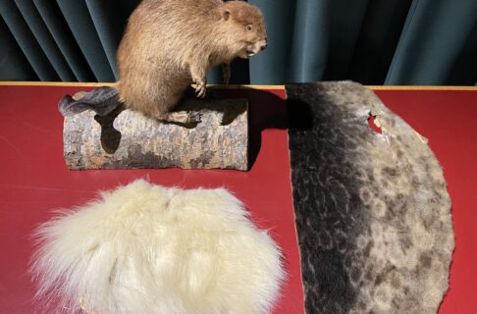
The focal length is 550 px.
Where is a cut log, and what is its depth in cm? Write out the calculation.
Position in the image: (158, 138)
Edge pixels: (64, 142), (246, 134)
Size in the image = √((246 − 64)² + (142 − 134)²) = 182 px
True size ≈ 46.0 cm
Depth = focal length × true size ÷ size in the image = 550 × 46.0 ÷ 182 = 139.0 cm
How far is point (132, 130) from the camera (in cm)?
138.2
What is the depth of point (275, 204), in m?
1.383
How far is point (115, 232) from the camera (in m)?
1.226
